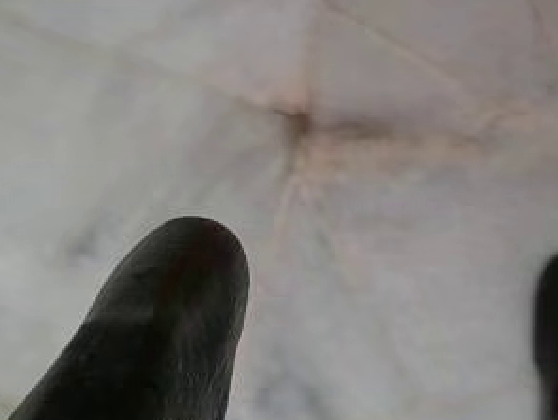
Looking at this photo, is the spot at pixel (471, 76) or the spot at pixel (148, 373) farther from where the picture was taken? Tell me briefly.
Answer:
The spot at pixel (471, 76) is further.
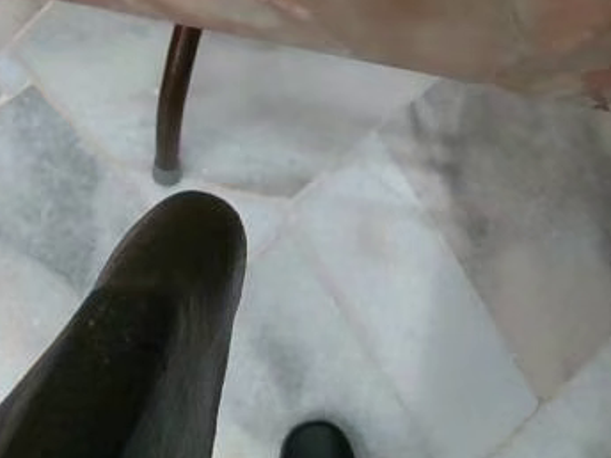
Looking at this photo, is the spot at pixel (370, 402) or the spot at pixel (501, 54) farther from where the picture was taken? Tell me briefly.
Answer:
The spot at pixel (370, 402) is further.
